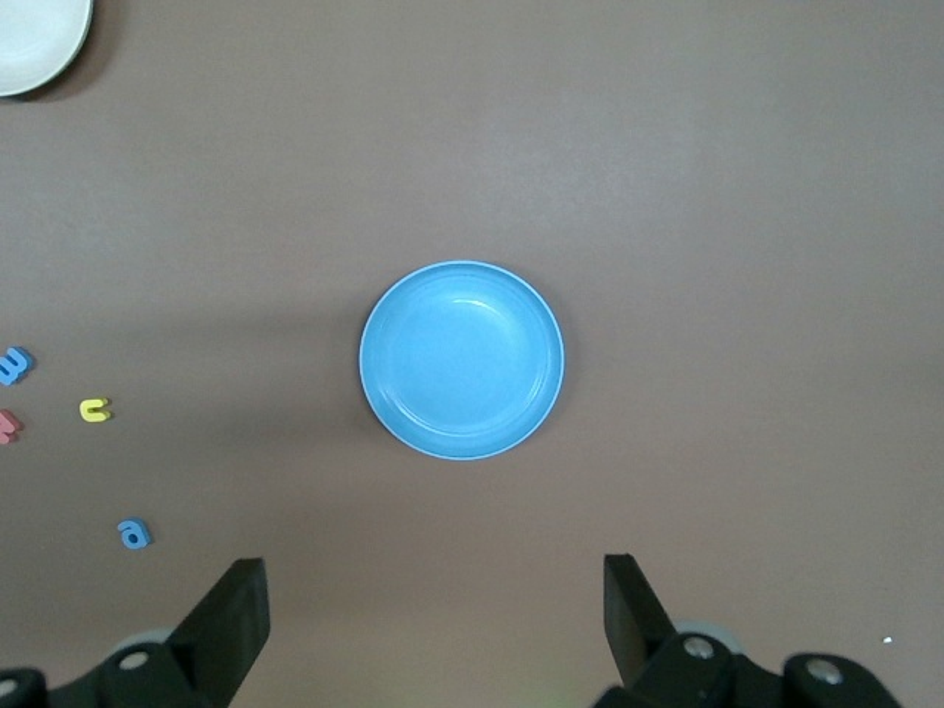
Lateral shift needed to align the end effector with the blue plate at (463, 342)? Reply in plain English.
The off-center distance of the blue plate from the gripper centerline is 0.3 cm to the right.
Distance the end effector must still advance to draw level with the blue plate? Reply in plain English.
The forward distance from the fingertips along the tool axis to the blue plate is 41.0 cm.
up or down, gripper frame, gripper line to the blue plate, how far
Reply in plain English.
According to the wrist camera, the blue plate sits relative to the claw's center line at 2.6 cm up.
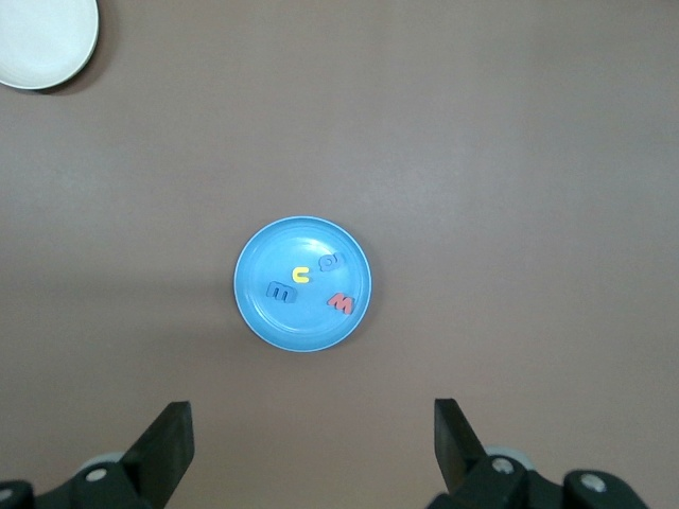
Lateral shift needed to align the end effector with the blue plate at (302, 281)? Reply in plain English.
The off-center distance of the blue plate from the gripper centerline is 4.2 cm to the left.
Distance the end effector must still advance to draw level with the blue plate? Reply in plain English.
The forward distance from the fingertips along the tool axis to the blue plate is 44.4 cm.
